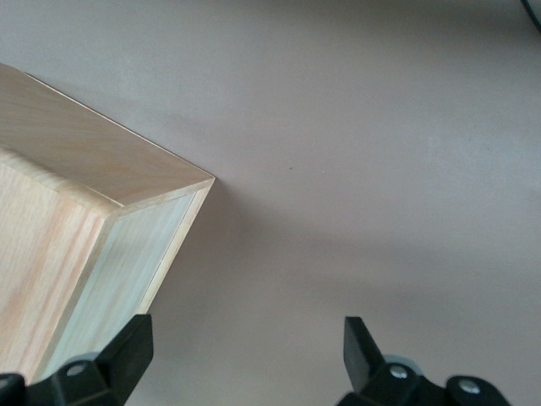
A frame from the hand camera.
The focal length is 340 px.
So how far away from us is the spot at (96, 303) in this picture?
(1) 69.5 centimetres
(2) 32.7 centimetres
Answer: 2
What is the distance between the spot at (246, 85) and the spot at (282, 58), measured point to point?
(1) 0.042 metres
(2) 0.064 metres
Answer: 2
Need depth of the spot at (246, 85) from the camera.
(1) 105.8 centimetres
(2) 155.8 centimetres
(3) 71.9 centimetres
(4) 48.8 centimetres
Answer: 4
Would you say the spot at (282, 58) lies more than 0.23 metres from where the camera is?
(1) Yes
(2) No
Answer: 1
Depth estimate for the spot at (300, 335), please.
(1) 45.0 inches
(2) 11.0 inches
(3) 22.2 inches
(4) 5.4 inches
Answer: 3
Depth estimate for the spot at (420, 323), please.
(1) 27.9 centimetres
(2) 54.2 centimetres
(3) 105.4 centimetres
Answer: 2
